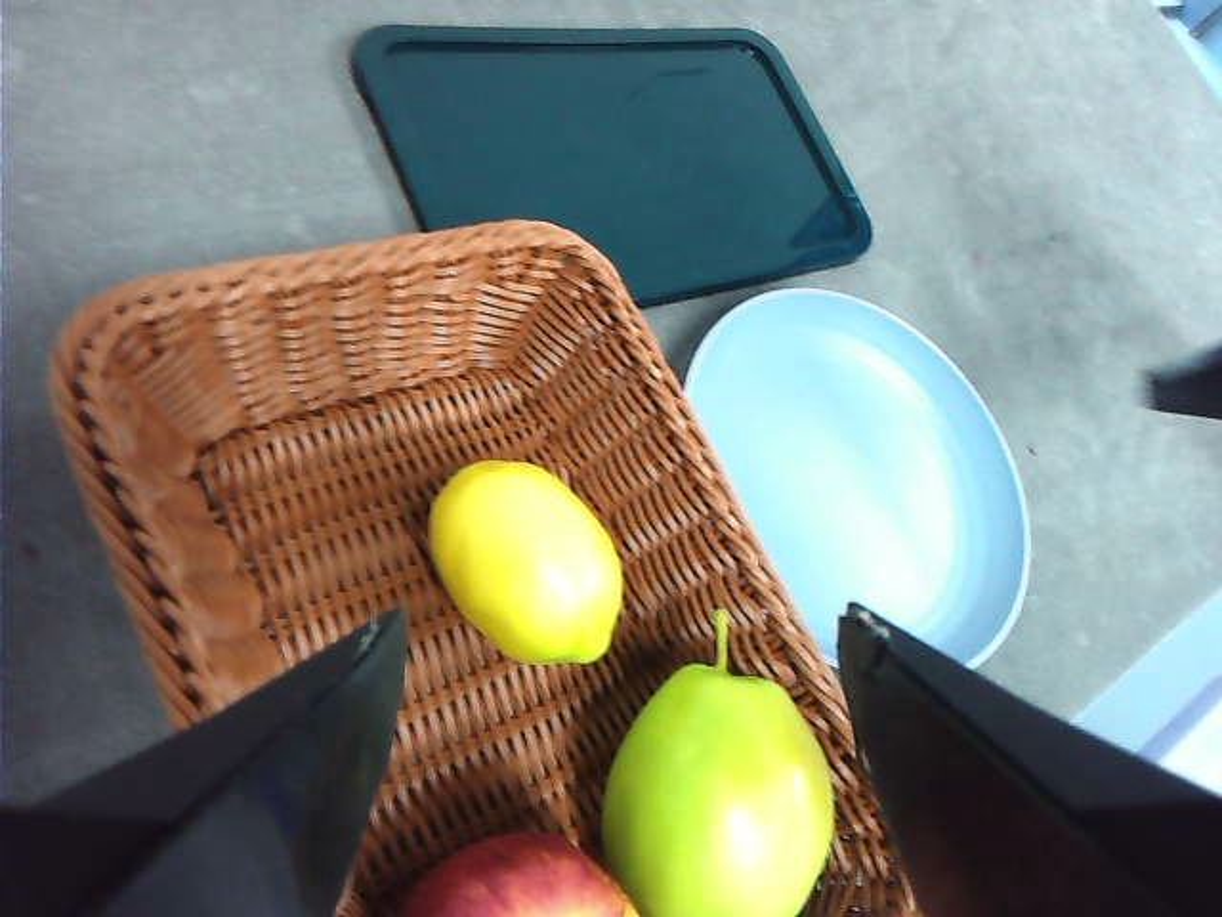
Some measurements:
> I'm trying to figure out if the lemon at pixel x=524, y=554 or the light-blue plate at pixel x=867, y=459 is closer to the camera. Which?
The lemon is closer to the camera.
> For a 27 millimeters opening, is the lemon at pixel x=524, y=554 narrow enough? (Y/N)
N
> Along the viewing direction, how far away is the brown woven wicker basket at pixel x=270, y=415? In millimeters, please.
317 millimeters from the camera.
